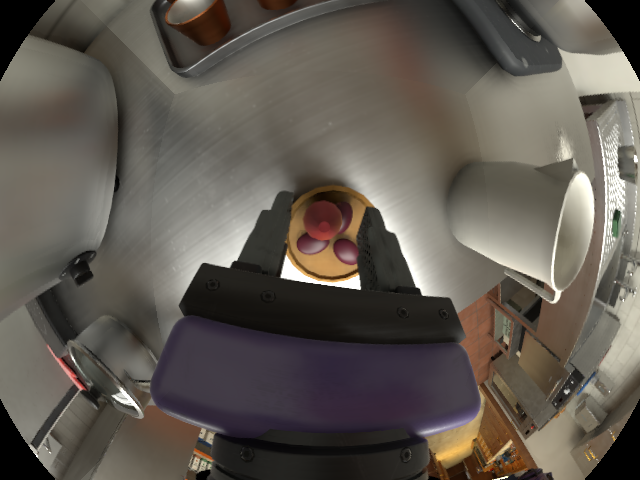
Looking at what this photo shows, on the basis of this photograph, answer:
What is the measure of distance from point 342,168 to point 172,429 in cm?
231.3

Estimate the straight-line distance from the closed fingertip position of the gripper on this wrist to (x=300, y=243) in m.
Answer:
0.040

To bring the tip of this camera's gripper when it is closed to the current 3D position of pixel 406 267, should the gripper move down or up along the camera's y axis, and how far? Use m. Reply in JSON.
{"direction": "down", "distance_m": 0.031}

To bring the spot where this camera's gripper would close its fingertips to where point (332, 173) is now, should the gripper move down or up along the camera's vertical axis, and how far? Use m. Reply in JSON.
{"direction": "up", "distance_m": 0.043}

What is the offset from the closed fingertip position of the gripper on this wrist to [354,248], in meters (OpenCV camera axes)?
(0.025, 0.025, 0.029)

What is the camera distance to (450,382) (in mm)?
44

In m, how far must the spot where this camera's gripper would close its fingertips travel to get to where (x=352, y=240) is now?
0.045

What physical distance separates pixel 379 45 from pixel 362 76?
0.048 metres

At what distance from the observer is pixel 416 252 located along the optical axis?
0.211 m

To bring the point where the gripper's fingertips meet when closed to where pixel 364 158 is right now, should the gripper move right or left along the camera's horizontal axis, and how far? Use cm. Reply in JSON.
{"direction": "right", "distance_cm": 3.6}

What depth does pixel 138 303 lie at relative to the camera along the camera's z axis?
222 millimetres

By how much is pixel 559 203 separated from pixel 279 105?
0.756ft

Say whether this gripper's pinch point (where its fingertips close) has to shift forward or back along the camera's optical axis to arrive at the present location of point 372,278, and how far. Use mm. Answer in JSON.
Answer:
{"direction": "back", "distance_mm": 42}

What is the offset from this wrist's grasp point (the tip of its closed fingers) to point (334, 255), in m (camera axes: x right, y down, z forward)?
(0.008, 0.031, 0.037)

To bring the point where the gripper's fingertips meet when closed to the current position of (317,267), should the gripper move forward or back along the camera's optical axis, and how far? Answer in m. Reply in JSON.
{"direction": "forward", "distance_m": 0.040}

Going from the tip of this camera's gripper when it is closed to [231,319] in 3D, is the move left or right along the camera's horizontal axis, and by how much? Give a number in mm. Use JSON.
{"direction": "left", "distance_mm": 29}

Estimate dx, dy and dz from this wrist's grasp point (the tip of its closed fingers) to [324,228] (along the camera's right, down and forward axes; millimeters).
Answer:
(-2, 9, -6)

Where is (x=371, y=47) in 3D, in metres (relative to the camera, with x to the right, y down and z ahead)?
(0.052, -0.193, 0.151)

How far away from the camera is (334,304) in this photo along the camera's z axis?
0.063 metres

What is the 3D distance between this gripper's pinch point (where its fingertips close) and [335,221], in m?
0.008
